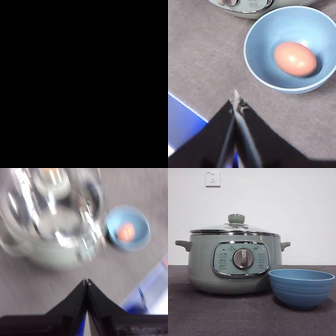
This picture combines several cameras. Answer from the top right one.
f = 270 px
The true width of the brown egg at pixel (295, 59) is 4.1 cm.
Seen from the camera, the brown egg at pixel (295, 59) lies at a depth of 34.6 cm.
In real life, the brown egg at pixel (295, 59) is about 5.9 cm long.
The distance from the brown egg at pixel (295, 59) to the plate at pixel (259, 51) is 5.3 cm.
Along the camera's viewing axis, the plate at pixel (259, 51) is 37.5 cm out.
